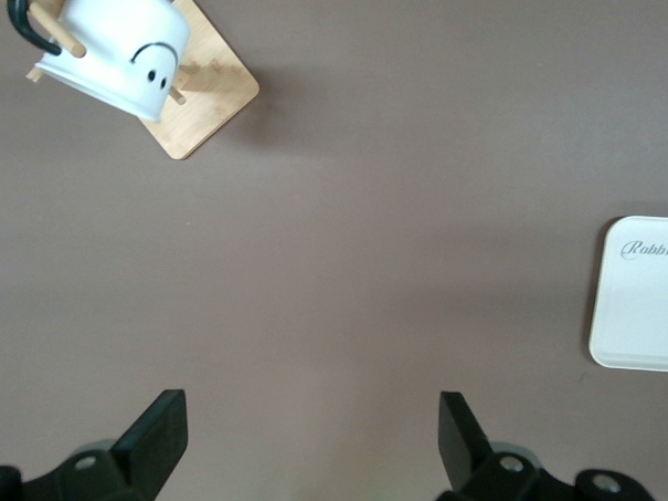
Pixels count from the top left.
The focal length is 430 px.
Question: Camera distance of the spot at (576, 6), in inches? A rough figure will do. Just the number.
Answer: 22

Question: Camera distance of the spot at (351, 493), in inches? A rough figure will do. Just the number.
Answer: 27

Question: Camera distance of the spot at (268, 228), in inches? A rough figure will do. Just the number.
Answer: 25

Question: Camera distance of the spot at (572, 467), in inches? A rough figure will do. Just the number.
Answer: 26

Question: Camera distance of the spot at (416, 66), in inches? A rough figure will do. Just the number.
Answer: 23

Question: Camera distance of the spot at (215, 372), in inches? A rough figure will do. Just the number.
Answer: 26

